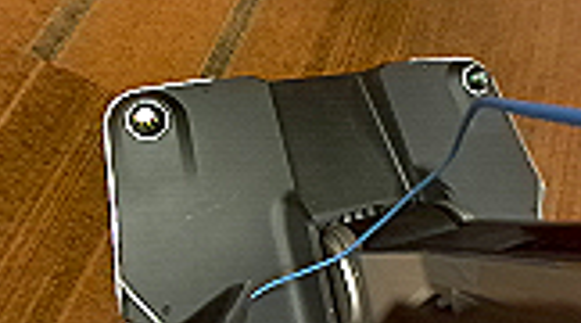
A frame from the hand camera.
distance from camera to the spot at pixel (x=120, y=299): 0.370 m
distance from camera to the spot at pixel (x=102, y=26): 0.730 m
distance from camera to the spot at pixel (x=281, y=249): 0.411 m
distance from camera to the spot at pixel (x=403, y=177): 0.515 m
